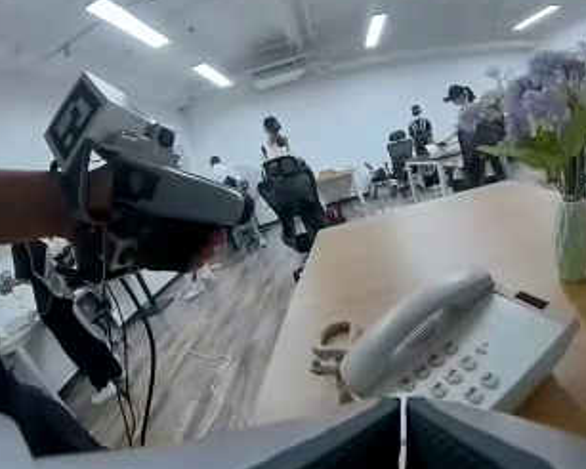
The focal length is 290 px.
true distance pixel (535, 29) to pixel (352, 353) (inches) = 274.9
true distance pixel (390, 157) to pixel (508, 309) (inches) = 203.9
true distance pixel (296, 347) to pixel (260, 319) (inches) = 80.5
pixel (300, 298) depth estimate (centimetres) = 60.8
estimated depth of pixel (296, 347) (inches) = 17.3
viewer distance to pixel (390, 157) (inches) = 194.9
